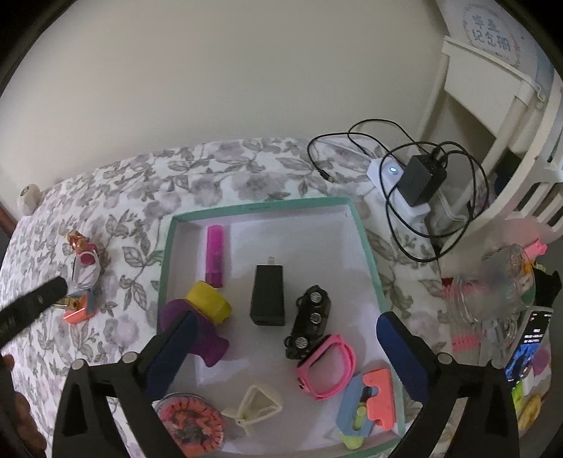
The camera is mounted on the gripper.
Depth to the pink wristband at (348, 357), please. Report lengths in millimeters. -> 181 mm.
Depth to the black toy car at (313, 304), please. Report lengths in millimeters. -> 190 mm.
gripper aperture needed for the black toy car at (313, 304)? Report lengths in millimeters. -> 28 mm.
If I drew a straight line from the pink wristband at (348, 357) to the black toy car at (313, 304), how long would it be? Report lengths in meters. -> 0.063 m.
